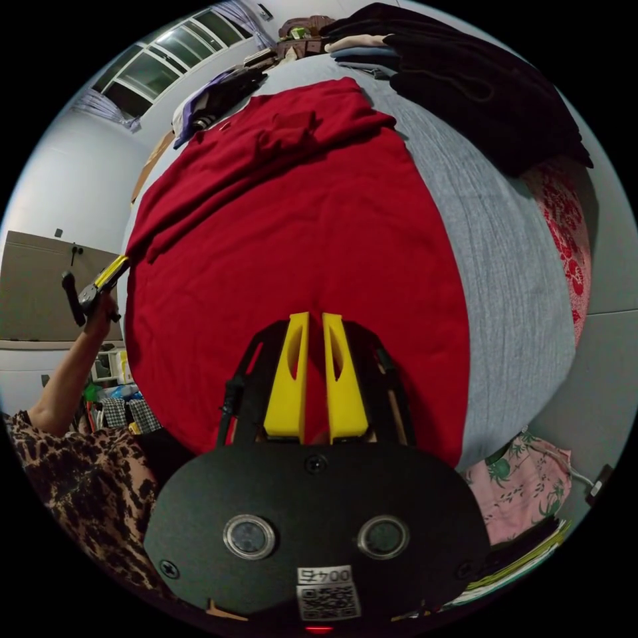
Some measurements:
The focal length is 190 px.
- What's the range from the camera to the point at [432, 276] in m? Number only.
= 0.130
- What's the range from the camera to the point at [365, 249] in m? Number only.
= 0.147
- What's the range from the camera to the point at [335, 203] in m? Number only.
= 0.156
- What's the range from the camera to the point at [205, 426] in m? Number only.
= 0.195
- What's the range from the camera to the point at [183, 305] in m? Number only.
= 0.212
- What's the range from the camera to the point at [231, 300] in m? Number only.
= 0.186
